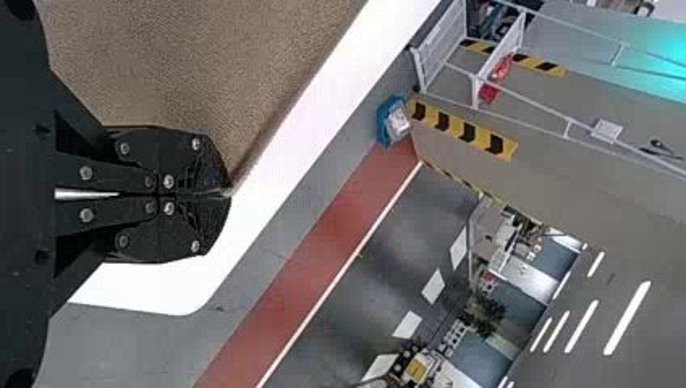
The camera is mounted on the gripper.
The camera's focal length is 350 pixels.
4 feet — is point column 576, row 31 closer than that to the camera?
No.

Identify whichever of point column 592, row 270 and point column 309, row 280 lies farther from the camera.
Point column 592, row 270.

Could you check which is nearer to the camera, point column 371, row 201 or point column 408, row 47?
Point column 408, row 47.

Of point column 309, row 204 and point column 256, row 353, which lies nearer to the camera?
Point column 309, row 204.

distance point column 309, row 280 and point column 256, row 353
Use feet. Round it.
Around 2 feet.

